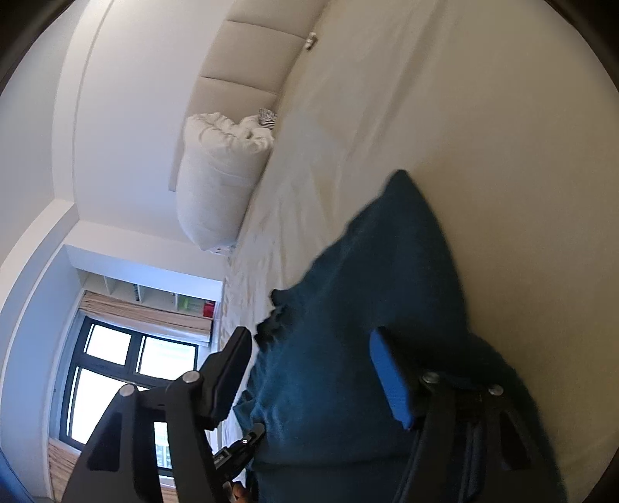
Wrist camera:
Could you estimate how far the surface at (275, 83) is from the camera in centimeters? 122.4
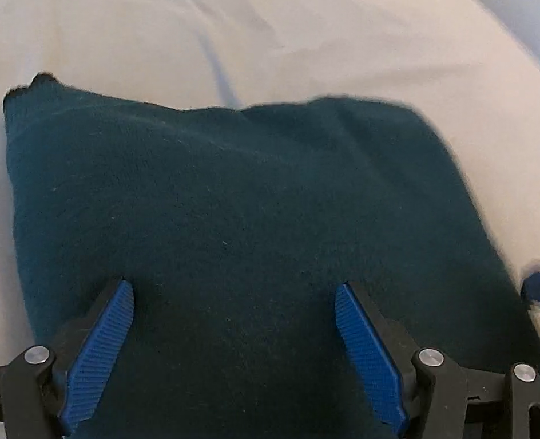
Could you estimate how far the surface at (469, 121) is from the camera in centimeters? 29.1
